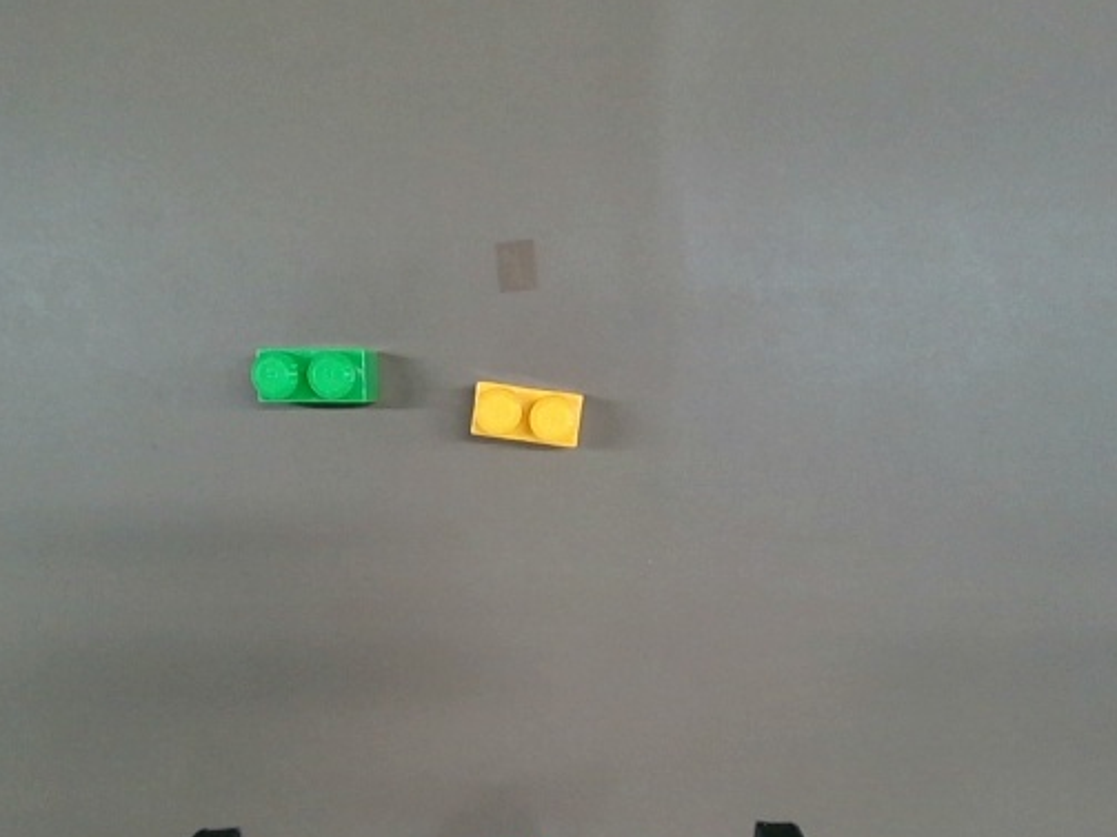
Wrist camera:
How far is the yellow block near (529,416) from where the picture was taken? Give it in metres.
0.488 m
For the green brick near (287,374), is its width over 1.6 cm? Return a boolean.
true
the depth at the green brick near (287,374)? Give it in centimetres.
47.9 cm
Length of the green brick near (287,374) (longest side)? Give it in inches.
2.7 in
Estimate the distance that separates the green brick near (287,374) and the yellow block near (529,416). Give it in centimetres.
13.7 cm
